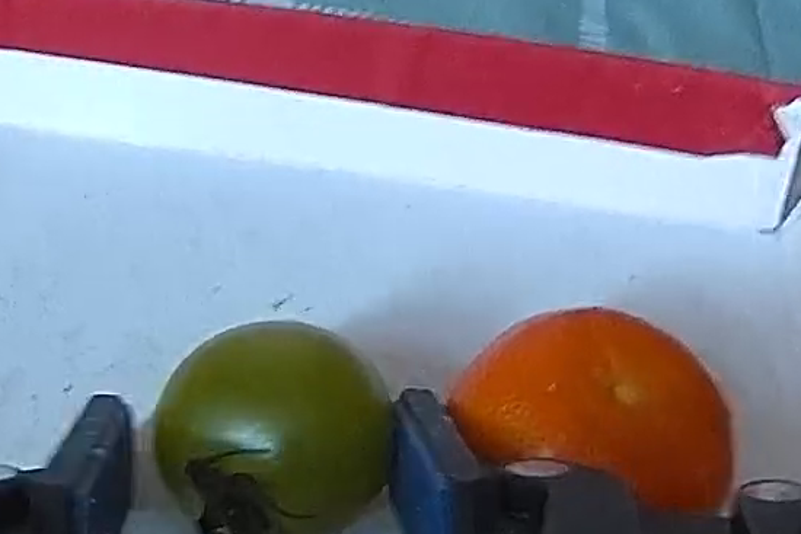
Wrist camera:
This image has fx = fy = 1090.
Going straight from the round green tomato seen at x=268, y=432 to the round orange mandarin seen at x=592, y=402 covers 4.8 cm.
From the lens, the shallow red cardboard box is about 23.0 cm away.
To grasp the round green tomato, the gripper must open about 3.0 cm.
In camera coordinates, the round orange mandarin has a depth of 14.3 cm.
